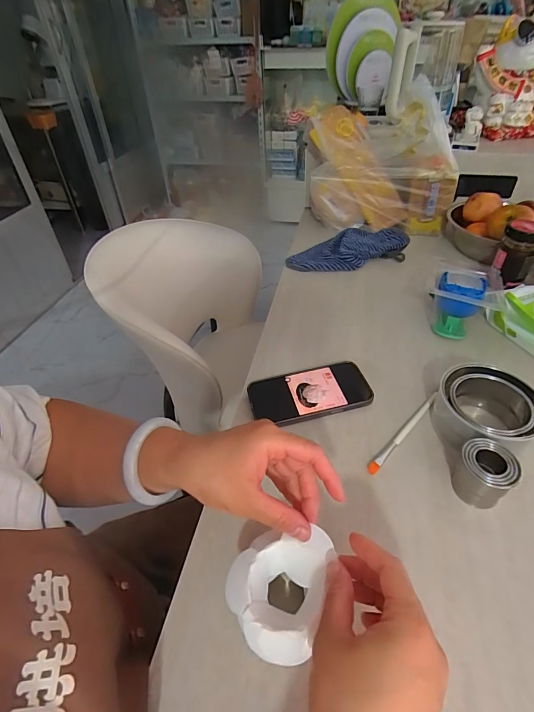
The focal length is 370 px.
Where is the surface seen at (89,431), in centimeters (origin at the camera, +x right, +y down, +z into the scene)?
(-17.8, 7.5, 38.0)

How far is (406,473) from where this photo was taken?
41.6 cm

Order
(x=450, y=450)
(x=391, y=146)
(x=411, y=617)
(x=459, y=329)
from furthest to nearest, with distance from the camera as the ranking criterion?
1. (x=391, y=146)
2. (x=459, y=329)
3. (x=450, y=450)
4. (x=411, y=617)

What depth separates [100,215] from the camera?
93.85 inches

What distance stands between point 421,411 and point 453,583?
0.635 ft

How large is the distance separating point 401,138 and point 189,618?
838mm

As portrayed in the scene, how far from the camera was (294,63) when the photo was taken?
81.87 inches

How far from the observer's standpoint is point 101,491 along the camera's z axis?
1.187 feet

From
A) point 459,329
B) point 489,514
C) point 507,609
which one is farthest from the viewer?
point 459,329

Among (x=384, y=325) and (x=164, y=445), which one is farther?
(x=384, y=325)

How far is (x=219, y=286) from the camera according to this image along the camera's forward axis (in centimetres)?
105.8

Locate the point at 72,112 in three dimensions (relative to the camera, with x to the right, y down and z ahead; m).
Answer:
(-1.167, -1.465, 2.188)

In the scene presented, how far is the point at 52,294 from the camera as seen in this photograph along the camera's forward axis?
6.155ft

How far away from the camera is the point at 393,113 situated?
831 millimetres

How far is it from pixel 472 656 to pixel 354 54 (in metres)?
1.41

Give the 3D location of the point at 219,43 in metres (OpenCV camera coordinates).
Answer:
(-0.289, -1.903, 2.172)

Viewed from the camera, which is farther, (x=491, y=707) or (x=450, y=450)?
(x=450, y=450)

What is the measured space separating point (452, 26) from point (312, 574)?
1.10 metres

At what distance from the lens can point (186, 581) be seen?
357mm

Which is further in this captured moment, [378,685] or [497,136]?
[497,136]

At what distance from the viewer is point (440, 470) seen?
1.373 ft

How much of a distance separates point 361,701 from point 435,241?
826 millimetres

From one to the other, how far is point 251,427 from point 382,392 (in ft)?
0.82
